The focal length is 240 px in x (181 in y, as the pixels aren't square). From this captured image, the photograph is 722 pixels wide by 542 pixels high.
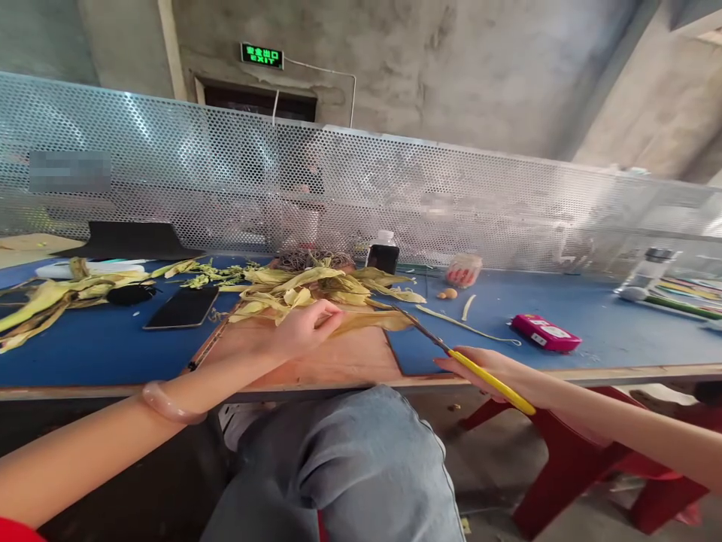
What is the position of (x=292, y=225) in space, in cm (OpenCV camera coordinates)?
(-22.0, -19.4, 77.2)

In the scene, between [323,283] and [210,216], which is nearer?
[323,283]

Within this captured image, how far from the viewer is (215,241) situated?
761 millimetres

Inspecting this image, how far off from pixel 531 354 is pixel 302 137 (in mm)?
839

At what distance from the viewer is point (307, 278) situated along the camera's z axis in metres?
0.522

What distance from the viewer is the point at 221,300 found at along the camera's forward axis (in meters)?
0.467

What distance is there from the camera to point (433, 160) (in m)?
0.715

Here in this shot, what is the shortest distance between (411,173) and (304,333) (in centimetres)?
69.1

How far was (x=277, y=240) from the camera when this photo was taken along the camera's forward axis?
2.596ft

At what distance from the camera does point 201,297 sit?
1.499 ft

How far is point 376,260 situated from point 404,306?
2.472ft

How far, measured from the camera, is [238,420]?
0.465 meters

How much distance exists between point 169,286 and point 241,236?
0.344 m

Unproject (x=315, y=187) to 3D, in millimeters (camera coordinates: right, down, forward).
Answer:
(-135, -334, 725)

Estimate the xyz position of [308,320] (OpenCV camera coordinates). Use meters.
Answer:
(-0.064, 0.080, 0.292)

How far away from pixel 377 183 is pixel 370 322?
61.3 centimetres

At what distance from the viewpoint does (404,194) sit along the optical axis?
0.766 metres

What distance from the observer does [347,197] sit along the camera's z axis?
29.51 inches

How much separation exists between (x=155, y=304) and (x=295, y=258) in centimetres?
36.3
